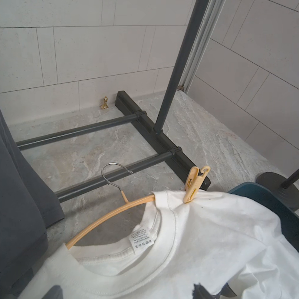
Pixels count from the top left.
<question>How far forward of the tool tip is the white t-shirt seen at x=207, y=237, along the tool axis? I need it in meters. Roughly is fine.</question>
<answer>0.15 m</answer>
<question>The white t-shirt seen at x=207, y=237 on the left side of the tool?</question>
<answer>No</answer>
